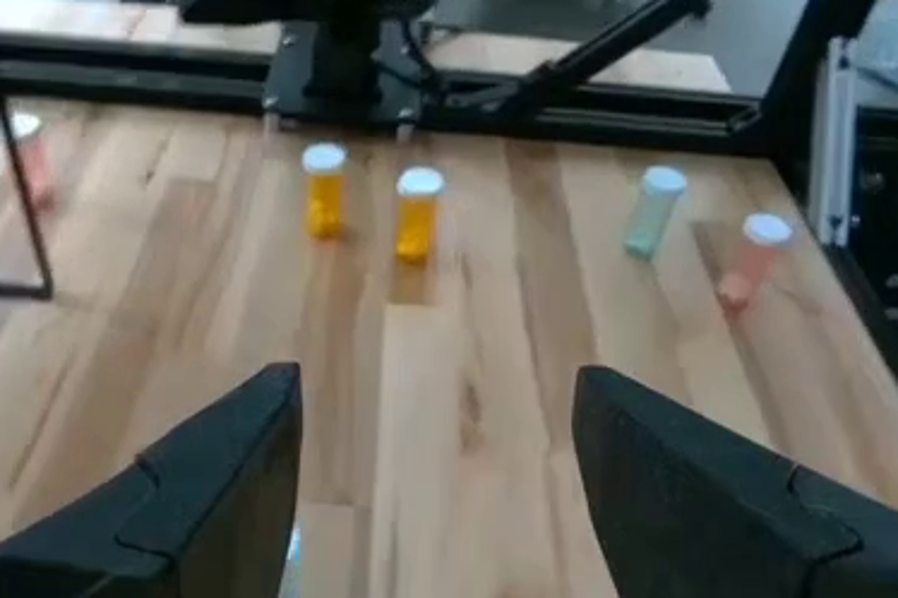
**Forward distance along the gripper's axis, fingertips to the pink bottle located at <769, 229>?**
~0.369 meters

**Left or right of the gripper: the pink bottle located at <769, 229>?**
Right

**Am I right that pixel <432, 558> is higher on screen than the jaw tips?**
No

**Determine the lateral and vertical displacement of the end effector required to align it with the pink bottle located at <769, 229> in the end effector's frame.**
Right 0.232 meters and down 0.087 meters

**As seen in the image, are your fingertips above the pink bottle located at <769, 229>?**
No

